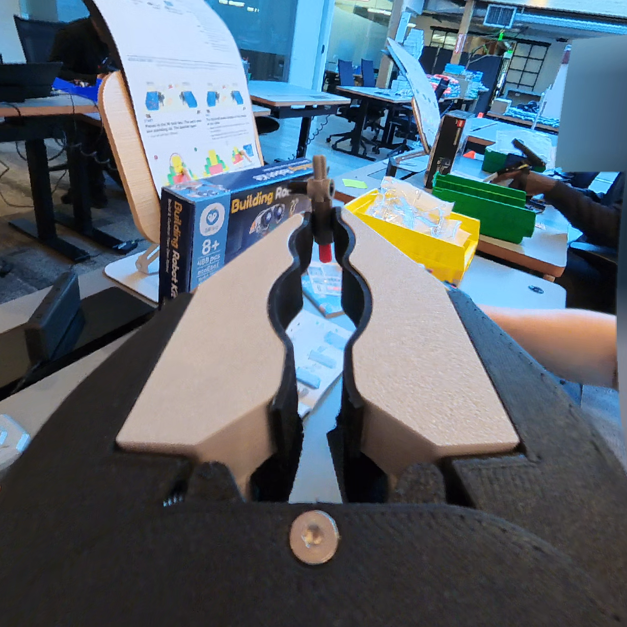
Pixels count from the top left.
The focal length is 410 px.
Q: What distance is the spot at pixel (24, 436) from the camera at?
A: The spot at pixel (24, 436) has a depth from the camera of 0.423 meters.
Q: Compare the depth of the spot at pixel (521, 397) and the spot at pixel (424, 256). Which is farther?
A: Of the two, the spot at pixel (521, 397) and the spot at pixel (424, 256), the farther is the spot at pixel (424, 256).
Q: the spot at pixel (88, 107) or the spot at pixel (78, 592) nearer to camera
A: Weighing the spot at pixel (88, 107) against the spot at pixel (78, 592) for camera distance, the nearer is the spot at pixel (78, 592).
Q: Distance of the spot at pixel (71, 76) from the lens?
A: From the viewpoint of this photo, the spot at pixel (71, 76) is 1.886 meters away.
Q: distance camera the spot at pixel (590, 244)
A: Looking through the camera, the spot at pixel (590, 244) is about 1.276 meters away.
